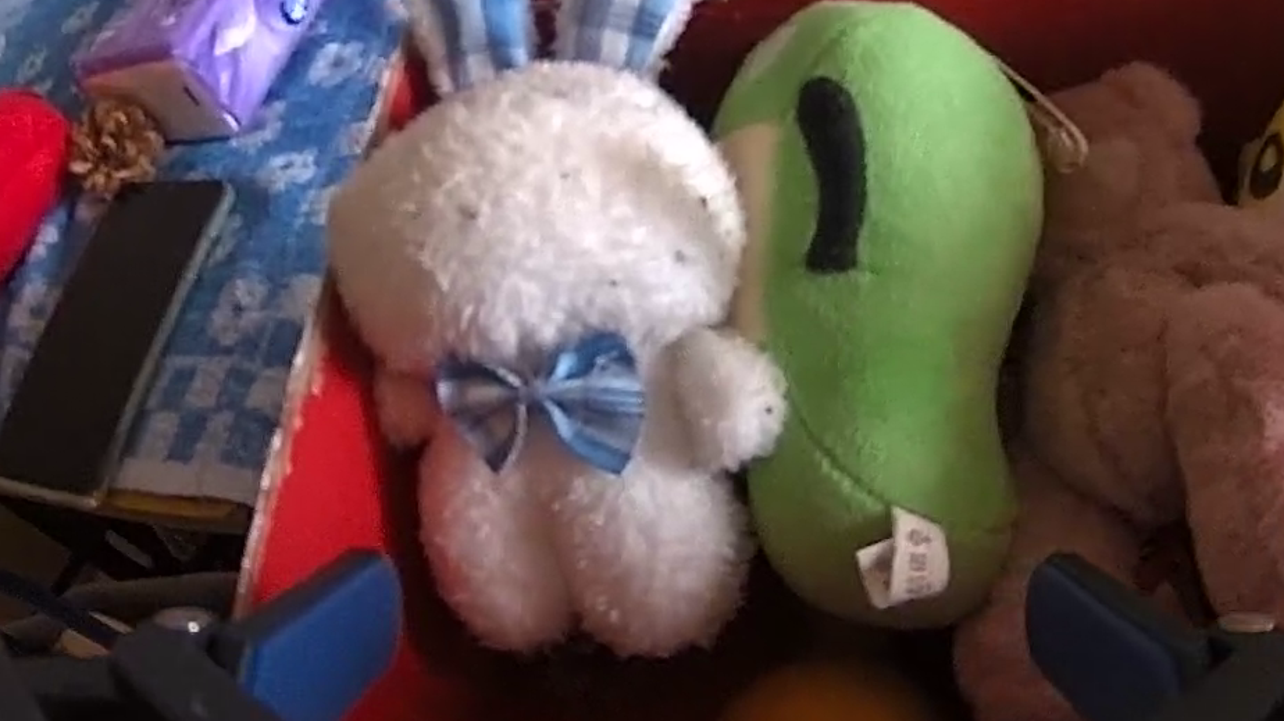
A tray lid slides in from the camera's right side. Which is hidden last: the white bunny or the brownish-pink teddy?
the white bunny

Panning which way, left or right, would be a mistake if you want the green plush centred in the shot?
left

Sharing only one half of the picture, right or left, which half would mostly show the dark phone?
left

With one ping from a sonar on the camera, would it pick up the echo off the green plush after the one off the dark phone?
no

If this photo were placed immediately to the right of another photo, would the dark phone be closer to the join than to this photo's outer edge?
yes

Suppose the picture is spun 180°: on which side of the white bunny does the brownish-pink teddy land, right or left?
left

